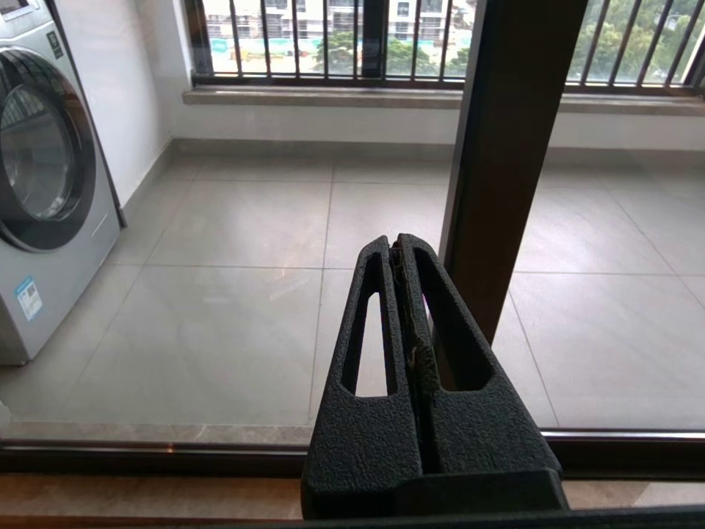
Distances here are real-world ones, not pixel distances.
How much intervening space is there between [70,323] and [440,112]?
1607 mm

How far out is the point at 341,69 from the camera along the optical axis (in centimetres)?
208.3

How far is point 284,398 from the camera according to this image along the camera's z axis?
1.174m

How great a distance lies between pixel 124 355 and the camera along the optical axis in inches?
50.06

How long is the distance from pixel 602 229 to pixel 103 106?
1.803 meters

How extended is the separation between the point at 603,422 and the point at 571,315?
35.9 centimetres

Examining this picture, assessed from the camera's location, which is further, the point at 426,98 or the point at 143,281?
the point at 426,98

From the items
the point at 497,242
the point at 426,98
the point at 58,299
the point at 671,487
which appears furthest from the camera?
the point at 426,98

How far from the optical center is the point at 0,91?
103.7 cm

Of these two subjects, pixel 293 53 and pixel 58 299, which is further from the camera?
pixel 293 53

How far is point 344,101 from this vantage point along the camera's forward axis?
80.16 inches

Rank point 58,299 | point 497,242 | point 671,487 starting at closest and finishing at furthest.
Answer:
point 497,242
point 671,487
point 58,299

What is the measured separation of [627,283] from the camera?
1.532m

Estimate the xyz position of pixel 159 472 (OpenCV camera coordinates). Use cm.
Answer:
(-40.5, 43.4, 99.4)

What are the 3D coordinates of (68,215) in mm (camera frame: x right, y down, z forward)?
(-767, -133, 1279)

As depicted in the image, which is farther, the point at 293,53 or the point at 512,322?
the point at 293,53

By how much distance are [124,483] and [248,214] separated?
1061 millimetres

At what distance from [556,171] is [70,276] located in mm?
1895

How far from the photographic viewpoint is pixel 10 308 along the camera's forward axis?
111.9 cm

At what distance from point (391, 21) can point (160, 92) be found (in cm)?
101.1

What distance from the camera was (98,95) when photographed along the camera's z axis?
151.7 cm

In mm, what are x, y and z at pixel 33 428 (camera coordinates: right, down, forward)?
(-743, 381, 1101)

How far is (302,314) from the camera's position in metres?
1.403
